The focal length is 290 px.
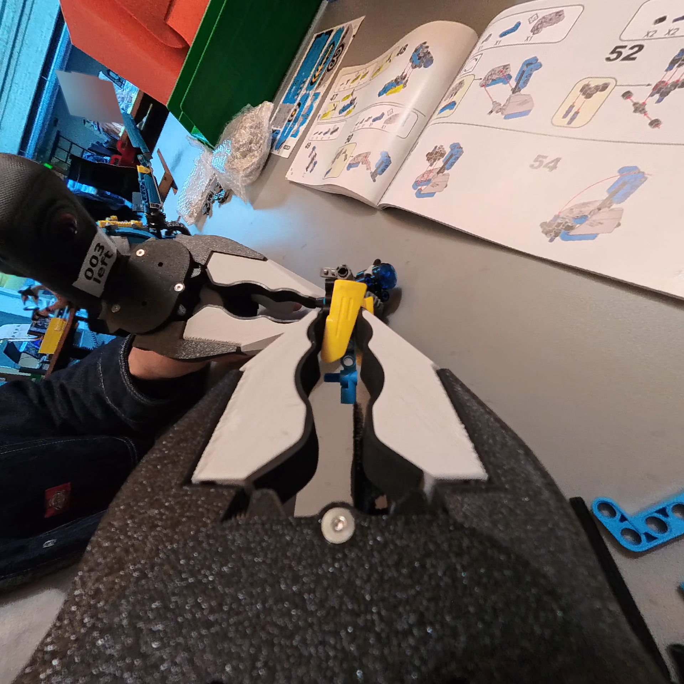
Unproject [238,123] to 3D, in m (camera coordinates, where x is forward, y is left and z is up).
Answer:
(0.382, 0.138, 0.291)

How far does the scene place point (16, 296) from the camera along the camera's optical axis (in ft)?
14.46

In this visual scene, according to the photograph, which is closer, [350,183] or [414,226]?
[414,226]

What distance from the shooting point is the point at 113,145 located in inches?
112.40

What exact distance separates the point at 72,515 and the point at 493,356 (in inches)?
19.35

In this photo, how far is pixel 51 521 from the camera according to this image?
32.9cm

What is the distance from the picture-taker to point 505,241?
149mm

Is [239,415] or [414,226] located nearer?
[239,415]

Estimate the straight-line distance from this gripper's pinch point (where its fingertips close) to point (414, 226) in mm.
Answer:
94

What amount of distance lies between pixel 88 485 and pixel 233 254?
1.206ft

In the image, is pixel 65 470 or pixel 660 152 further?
pixel 65 470

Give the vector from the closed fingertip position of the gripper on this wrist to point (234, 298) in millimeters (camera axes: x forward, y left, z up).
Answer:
(65, 81, 18)

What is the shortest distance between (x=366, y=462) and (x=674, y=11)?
229mm

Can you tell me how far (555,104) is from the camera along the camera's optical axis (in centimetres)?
14.7

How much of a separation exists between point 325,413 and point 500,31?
0.26 meters

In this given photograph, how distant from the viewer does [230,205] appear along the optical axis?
1.541 feet

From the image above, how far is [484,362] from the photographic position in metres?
0.14

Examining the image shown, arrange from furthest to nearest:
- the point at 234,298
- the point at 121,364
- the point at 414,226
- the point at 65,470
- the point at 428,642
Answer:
the point at 65,470
the point at 121,364
the point at 234,298
the point at 414,226
the point at 428,642

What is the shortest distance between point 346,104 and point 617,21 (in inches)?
8.56

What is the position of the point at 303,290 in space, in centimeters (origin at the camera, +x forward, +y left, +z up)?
(19.4, 2.6, 3.5)

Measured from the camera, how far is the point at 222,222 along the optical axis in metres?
0.47

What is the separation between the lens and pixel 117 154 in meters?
2.72

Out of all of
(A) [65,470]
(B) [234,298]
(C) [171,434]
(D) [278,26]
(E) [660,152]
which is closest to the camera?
(C) [171,434]

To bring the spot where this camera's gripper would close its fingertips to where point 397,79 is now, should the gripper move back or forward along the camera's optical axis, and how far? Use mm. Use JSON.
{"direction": "forward", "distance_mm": 65}

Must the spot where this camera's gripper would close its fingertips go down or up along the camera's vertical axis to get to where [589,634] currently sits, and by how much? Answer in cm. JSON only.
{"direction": "down", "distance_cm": 5.6}

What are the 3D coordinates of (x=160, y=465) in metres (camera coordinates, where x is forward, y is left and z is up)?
(0.066, 0.041, -0.028)

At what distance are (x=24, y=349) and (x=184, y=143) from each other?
420.3 centimetres
